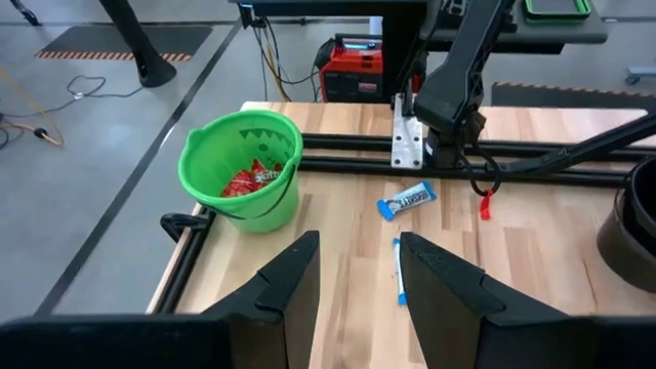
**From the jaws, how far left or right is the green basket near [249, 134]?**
left by 13.7 cm

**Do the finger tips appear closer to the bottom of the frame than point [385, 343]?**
no

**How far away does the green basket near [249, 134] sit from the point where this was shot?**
51.3 cm

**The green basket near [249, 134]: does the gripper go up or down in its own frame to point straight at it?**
down

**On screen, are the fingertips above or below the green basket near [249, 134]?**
below

